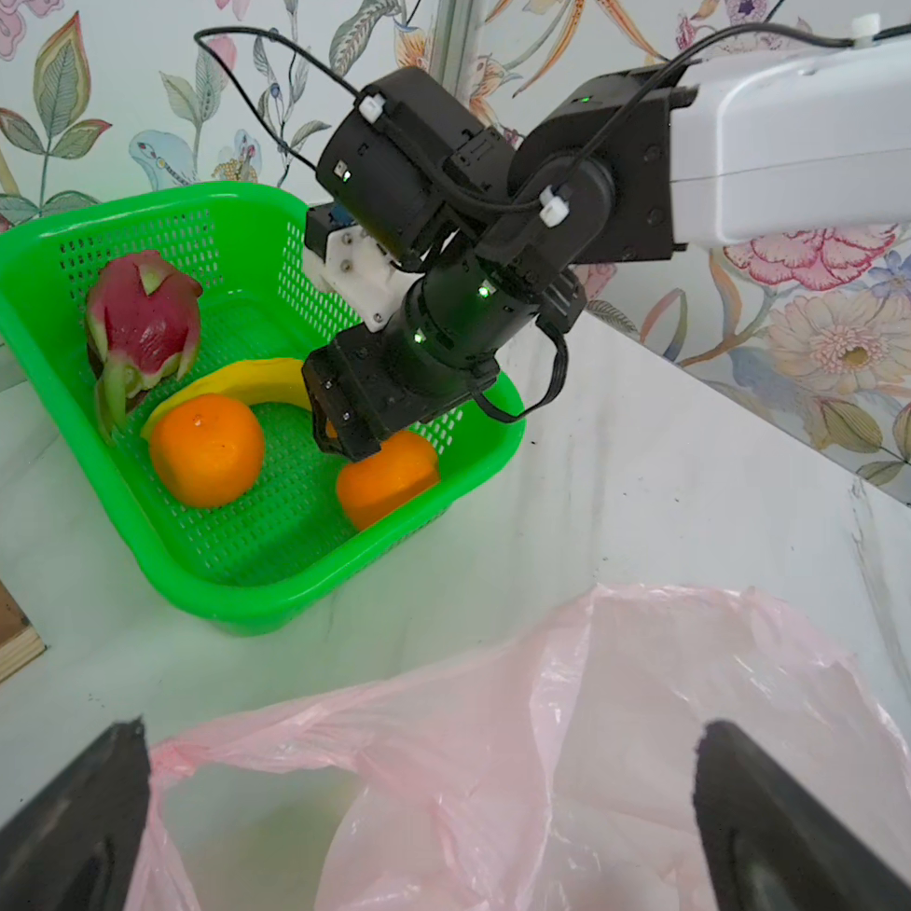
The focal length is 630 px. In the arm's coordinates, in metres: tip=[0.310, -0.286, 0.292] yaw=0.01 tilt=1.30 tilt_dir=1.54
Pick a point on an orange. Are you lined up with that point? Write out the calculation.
Orange: at (204, 440)
Going straight down, the gripper lands: below the picture
Offset right in the picture ~ -0.110 m
Offset up in the picture ~ 0.263 m
Picture right, in the arm's axes = (cos(yaw), sin(yaw)) = (cos(0.01), sin(0.01)) = (1.000, 0.010)
Picture up, in the arm's axes = (-sin(yaw), cos(yaw)) = (-0.010, 1.000)
Move = offset right * picture right + offset up * picture up = -0.110 * (1.000, 0.010) + 0.263 * (-0.010, 1.000) = (-0.113, 0.262) m
Target = tip + move = (0.310, -0.286) + (-0.113, 0.262) = (0.197, -0.024) m
Length of the move = sqrt((-0.113)**2 + 0.262**2) = 0.285 m
Lined up (within 0.02 m)? 0.285 >= 0.02, so no
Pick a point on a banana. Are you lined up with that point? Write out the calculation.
Banana: at (260, 382)
Going straight down, the gripper lands: below the picture
Offset right in the picture ~ -0.089 m
Offset up in the picture ~ 0.346 m
Picture right, in the arm's axes = (cos(yaw), sin(yaw)) = (cos(0.01), sin(0.01)) = (1.000, 0.010)
Picture up, in the arm's axes = (-sin(yaw), cos(yaw)) = (-0.010, 1.000)
Move = offset right * picture right + offset up * picture up = -0.089 * (1.000, 0.010) + 0.346 * (-0.010, 1.000) = (-0.092, 0.345) m
Target = tip + move = (0.310, -0.286) + (-0.092, 0.345) = (0.218, 0.059) m
Length of the move = sqrt((-0.092)**2 + 0.345**2) = 0.357 m
Lined up (within 0.02 m)? 0.357 >= 0.02, so no
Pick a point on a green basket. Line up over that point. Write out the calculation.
Green basket: at (248, 561)
Going straight down, the gripper lands: below the picture
Offset right in the picture ~ -0.075 m
Offset up in the picture ~ 0.214 m
Picture right, in the arm's axes = (cos(yaw), sin(yaw)) = (cos(0.01), sin(0.01)) = (1.000, 0.010)
Picture up, in the arm's axes = (-sin(yaw), cos(yaw)) = (-0.010, 1.000)
Move = offset right * picture right + offset up * picture up = -0.075 * (1.000, 0.010) + 0.214 * (-0.010, 1.000) = (-0.077, 0.213) m
Target = tip + move = (0.310, -0.286) + (-0.077, 0.213) = (0.233, -0.073) m
Length of the move = sqrt((-0.077)**2 + 0.213**2) = 0.226 m
Lined up before the move (within 0.02 m)? 0.226 >= 0.02, so no
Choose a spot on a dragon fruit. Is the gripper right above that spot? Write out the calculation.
Dragon fruit: at (143, 312)
Going straight down, the gripper lands: below the picture
Offset right in the picture ~ -0.174 m
Offset up in the picture ~ 0.355 m
Picture right, in the arm's axes = (cos(yaw), sin(yaw)) = (cos(0.01), sin(0.01)) = (1.000, 0.010)
Picture up, in the arm's axes = (-sin(yaw), cos(yaw)) = (-0.010, 1.000)
Move = offset right * picture right + offset up * picture up = -0.174 * (1.000, 0.010) + 0.355 * (-0.010, 1.000) = (-0.178, 0.353) m
Target = tip + move = (0.310, -0.286) + (-0.178, 0.353) = (0.132, 0.067) m
Length of the move = sqrt((-0.178)**2 + 0.353**2) = 0.395 m
Lined up (within 0.02 m)? 0.395 >= 0.02, so no
